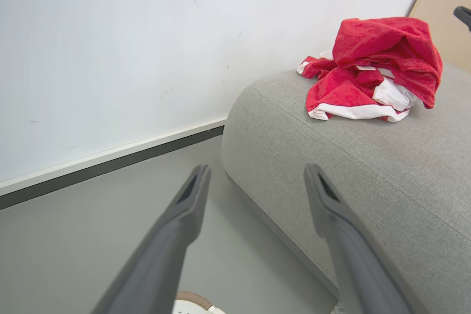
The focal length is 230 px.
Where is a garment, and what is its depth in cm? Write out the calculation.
Position in the image: (379, 74)
Endpoints: (297, 69), (441, 69)
Apparent size = 441 - 297 = 144 px
Physical size ≈ 25.2 cm
Depth = focal length × physical size / apparent size = 230 × 25.2 / 144 = 40.2 cm
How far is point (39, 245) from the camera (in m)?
0.461
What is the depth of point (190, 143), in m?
0.792
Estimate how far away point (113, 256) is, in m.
0.481
